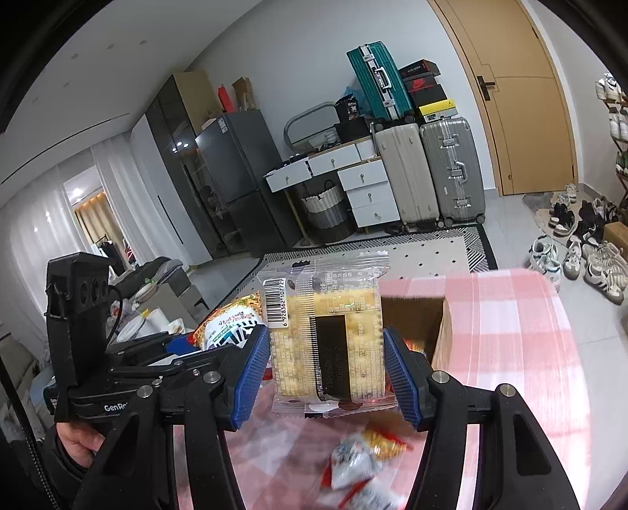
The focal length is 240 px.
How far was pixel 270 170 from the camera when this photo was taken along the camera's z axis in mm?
2647

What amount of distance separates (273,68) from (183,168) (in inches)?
73.90

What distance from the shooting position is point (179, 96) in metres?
2.044

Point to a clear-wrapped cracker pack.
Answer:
(326, 334)

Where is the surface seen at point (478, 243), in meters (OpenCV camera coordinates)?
(1.052, -0.196, 1.425)

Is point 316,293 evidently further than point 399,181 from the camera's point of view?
No

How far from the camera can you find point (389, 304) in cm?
38.2

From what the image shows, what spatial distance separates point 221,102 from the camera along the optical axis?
7.376 ft

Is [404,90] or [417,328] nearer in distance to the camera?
[417,328]

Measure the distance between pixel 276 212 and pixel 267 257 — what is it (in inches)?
24.54

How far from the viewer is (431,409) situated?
2.41 inches

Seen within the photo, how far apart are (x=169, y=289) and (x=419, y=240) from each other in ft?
6.320

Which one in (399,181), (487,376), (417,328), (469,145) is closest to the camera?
(487,376)

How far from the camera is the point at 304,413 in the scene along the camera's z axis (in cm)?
10.8

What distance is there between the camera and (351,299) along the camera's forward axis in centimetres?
10.9

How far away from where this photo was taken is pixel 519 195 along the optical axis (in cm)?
184.5

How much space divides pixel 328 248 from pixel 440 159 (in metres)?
1.375

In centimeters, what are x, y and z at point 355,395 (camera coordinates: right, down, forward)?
(1.4, 5.8, 10.3)
